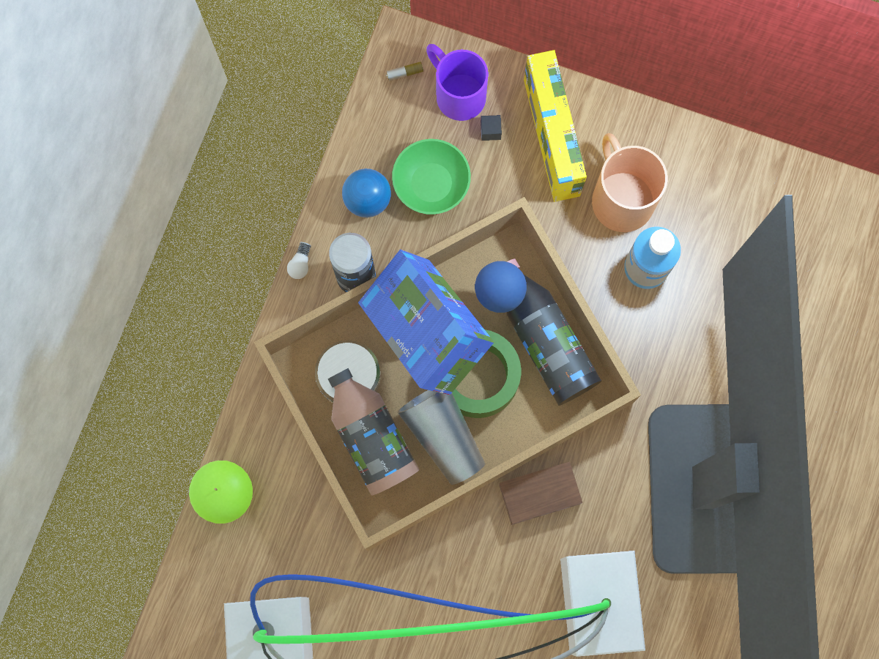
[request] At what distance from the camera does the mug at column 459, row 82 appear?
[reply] 6.4 ft
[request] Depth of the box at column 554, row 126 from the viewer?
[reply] 6.0 ft
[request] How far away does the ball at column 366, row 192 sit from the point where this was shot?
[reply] 6.1 ft
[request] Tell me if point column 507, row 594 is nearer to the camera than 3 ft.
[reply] no
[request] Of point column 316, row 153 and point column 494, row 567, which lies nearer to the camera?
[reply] point column 494, row 567
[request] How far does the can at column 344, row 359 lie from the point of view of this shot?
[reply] 6.0 ft
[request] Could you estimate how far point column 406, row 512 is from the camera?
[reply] 6.0 ft
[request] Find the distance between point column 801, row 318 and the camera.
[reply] 6.2 ft
